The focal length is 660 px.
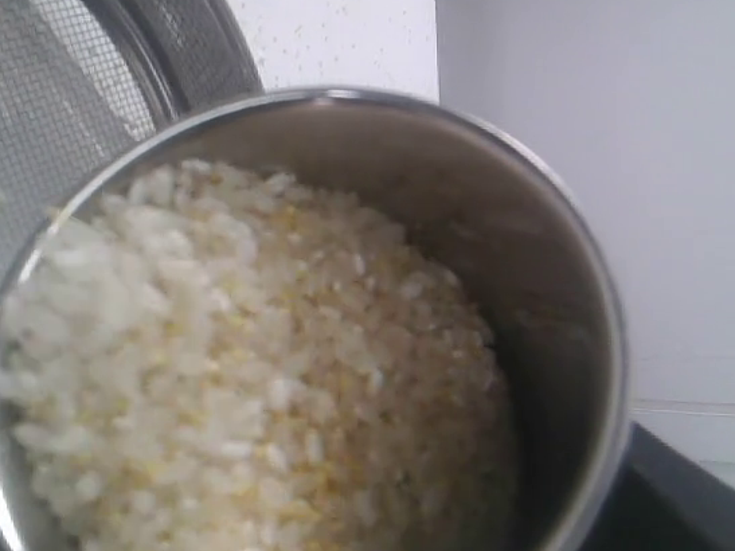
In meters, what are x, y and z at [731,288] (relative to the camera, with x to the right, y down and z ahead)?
(0.435, 0.015, 0.814)

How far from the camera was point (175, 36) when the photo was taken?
0.22 m

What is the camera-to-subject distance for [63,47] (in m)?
0.22

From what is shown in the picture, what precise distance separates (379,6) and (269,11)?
12.7 centimetres

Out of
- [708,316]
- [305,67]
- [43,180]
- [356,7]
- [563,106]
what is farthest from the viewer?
[563,106]

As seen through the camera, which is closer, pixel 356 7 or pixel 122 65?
pixel 122 65

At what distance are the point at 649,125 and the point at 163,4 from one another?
31.03 inches

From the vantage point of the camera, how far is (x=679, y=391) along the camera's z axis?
83.3cm

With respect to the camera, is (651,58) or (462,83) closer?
(651,58)

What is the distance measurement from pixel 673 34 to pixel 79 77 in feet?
2.74

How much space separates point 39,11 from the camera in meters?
0.21

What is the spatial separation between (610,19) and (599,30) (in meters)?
0.02

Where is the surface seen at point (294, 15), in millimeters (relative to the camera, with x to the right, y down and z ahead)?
(-39, -140, 353)

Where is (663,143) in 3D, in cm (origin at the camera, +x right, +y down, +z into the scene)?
(37.7, -16.9, 85.9)

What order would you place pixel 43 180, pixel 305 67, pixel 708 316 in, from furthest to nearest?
pixel 708 316, pixel 305 67, pixel 43 180

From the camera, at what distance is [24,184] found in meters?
0.21

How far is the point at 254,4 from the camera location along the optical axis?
322 mm

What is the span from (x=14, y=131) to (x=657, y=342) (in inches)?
31.72

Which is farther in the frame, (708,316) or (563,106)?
(563,106)

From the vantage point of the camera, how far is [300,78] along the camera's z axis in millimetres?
352

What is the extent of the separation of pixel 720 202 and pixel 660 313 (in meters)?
0.15

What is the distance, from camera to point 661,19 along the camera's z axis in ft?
2.84

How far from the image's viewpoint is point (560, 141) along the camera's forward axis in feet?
3.02
